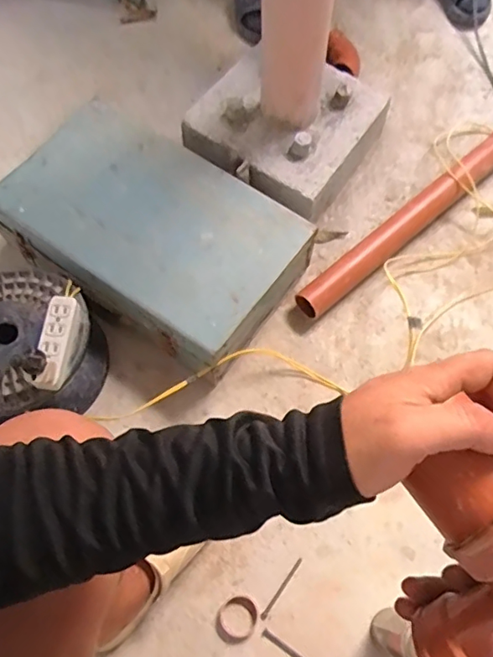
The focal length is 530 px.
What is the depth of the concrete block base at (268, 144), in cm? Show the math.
Edge pixels: (215, 82), (358, 167)
True size ≈ 32.9 cm
Size in the image = √((358 - 215)² + (167 - 82)²) = 166 px
Distance = focal length · true size / size in the image = 530 · 32.9 / 166 = 105.0 cm
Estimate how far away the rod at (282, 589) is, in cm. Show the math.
Edge pixels: (302, 559), (261, 619)
True size ≈ 11.2 cm
Size in the image = √((302 - 261)² + (619 - 559)²) = 73 px
Distance = focal length · true size / size in the image = 530 · 11.2 / 73 = 81.3 cm
